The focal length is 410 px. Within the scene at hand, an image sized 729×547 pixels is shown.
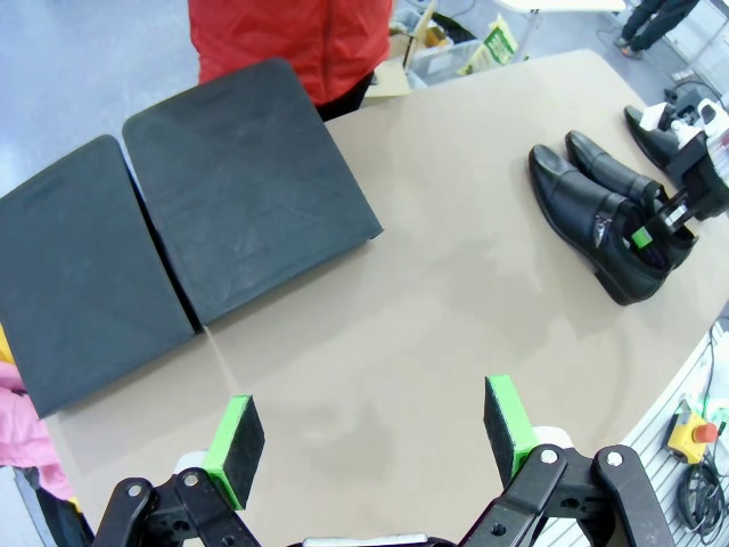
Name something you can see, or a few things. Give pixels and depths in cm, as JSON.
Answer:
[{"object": "stand", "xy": [228, 204], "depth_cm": 40.9}]

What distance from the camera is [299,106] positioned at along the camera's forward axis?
17.33 inches

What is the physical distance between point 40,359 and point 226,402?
217 millimetres

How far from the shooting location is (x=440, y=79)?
73.30 inches

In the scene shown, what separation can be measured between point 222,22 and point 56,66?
2147mm

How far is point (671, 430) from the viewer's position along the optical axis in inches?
23.26

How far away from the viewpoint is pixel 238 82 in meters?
0.425

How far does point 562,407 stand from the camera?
46.1 centimetres

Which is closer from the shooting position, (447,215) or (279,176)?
(279,176)

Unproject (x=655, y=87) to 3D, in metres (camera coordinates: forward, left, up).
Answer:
(2.322, -2.180, 1.449)

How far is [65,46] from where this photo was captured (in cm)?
174.7

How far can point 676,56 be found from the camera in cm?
263.5

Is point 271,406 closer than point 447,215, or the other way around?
point 271,406

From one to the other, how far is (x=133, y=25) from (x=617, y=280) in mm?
2634

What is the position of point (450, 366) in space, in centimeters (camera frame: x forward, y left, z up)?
(46.4, -9.8, -10.0)

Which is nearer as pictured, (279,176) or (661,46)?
(279,176)

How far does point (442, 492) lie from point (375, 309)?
225 mm

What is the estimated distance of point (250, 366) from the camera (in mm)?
437
